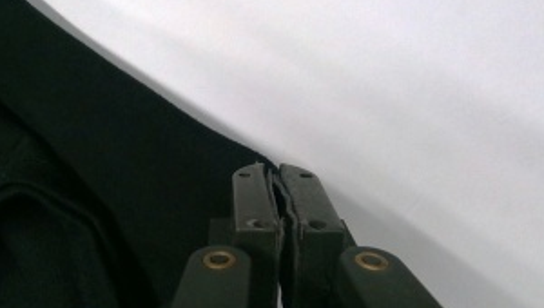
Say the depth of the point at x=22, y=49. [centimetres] approximately 19.0 cm
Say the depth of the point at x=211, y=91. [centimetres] approximately 17.4 cm
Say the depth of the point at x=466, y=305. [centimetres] approximately 13.6 cm
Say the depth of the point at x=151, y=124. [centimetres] approximately 17.0 cm
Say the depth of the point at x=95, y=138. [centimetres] approximately 17.0 cm
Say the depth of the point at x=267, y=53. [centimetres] approximately 18.1 cm
